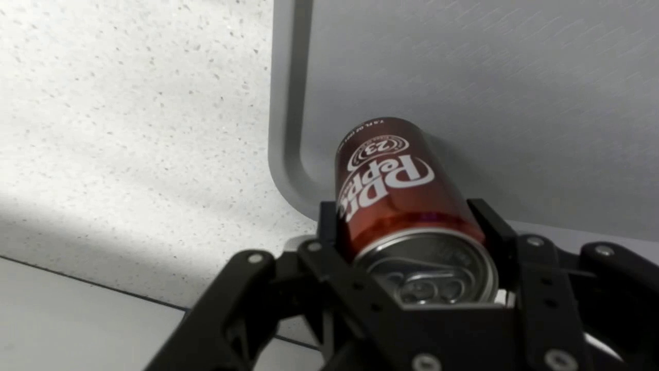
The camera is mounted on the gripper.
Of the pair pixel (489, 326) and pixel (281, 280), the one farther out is pixel (281, 280).
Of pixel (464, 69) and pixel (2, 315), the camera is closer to pixel (464, 69).
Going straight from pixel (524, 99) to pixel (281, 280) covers 204 millimeters.
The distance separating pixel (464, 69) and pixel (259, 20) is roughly 129 millimeters.
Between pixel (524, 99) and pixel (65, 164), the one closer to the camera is pixel (524, 99).
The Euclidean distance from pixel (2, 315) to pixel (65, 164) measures 148 millimeters.
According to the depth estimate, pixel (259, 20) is 228 millimeters from the camera.
